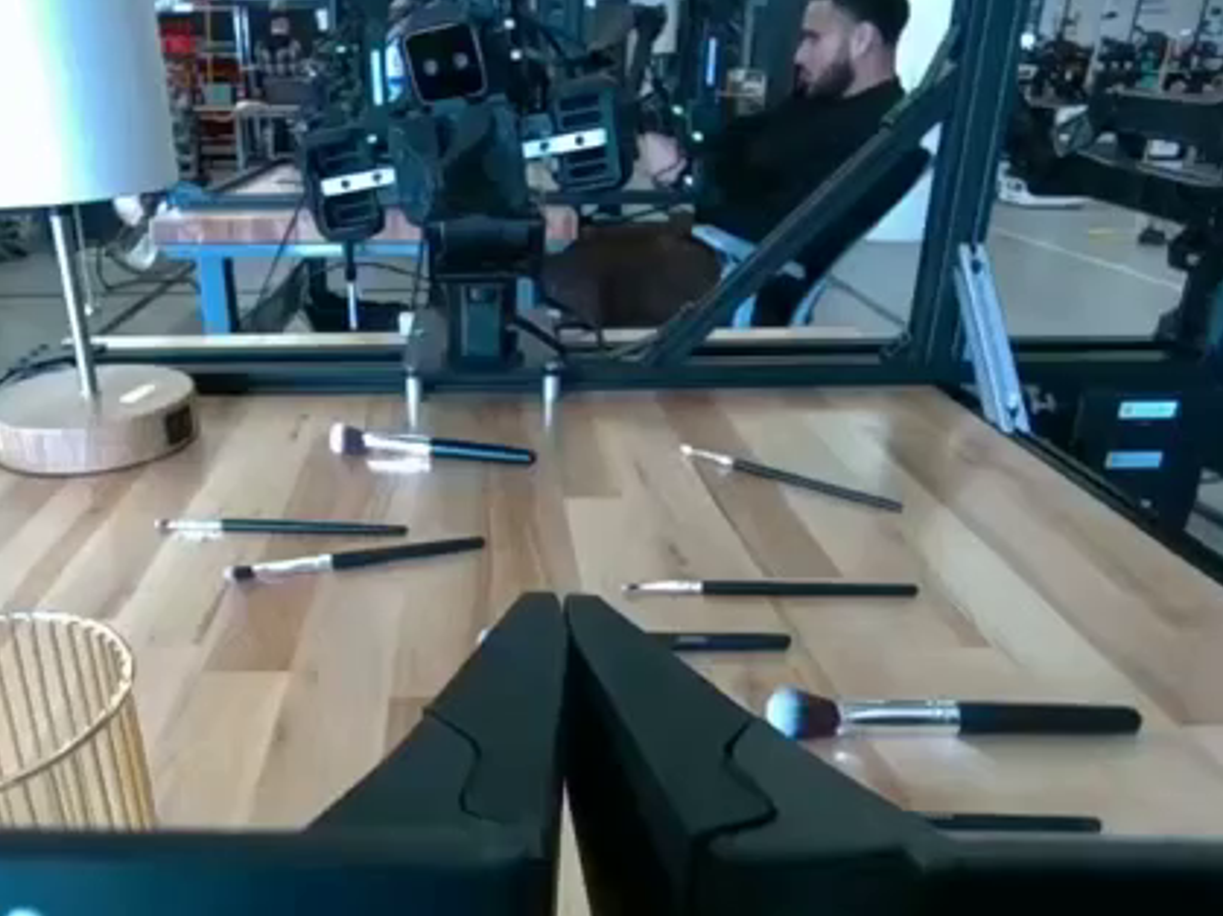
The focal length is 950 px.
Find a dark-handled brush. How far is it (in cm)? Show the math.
Pixel: (1017, 722)
Edge pixels: (766, 710), (1136, 731)
Size in pixels = sqrt((1136 - 766)^2 + (731 - 710)^2) = 371 px
Real size: about 14.5 cm
Distance from the camera = focal length * real size / size in pixels = 950 * 14.5 / 371 = 37.1 cm
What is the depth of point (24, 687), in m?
0.26
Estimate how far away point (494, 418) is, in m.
0.70
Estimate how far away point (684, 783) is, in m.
0.07
